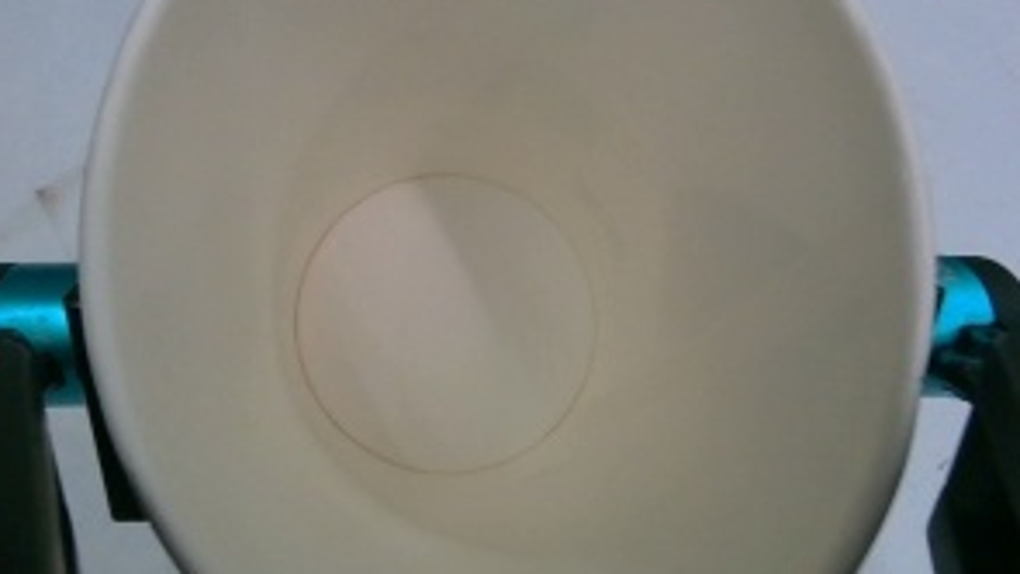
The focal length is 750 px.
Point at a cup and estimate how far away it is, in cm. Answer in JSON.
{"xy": [506, 267], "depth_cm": 11.8}
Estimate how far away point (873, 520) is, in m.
0.067
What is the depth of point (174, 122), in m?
0.076
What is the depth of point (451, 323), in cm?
11.6
